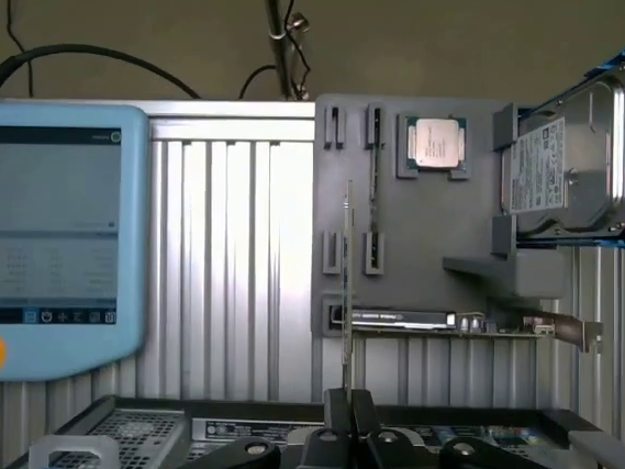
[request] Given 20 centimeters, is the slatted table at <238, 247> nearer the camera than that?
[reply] No
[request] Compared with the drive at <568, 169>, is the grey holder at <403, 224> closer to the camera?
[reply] No
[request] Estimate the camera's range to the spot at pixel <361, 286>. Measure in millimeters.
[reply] 385 millimeters
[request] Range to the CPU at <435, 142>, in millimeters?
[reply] 376 millimeters
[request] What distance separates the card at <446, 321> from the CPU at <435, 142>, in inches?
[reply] 6.2 inches
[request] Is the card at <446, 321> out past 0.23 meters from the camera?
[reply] Yes
